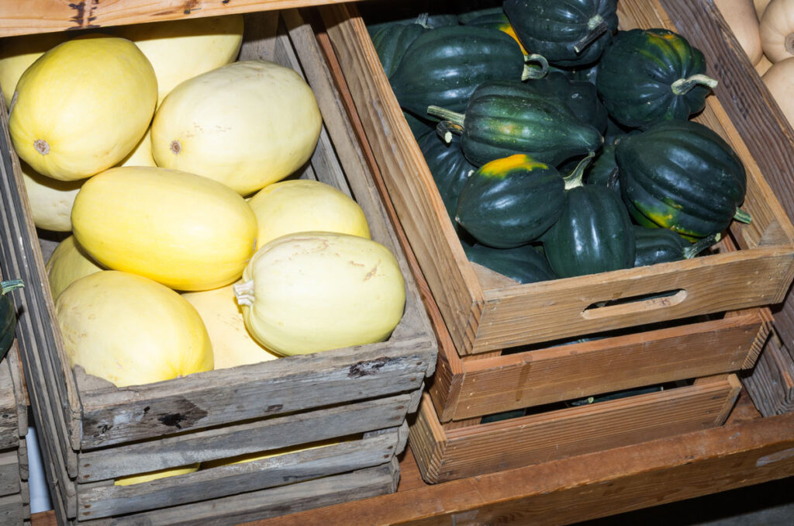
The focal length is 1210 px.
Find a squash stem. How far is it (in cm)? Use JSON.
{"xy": [692, 84], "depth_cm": 124.5}
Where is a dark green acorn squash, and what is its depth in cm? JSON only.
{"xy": [519, 126], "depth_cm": 116.6}
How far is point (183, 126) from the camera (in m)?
1.124
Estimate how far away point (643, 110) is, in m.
1.260
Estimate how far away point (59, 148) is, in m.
1.074
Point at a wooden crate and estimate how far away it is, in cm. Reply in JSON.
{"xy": [567, 429], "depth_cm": 122.5}
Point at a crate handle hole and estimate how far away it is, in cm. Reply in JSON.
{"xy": [634, 304], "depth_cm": 114.0}
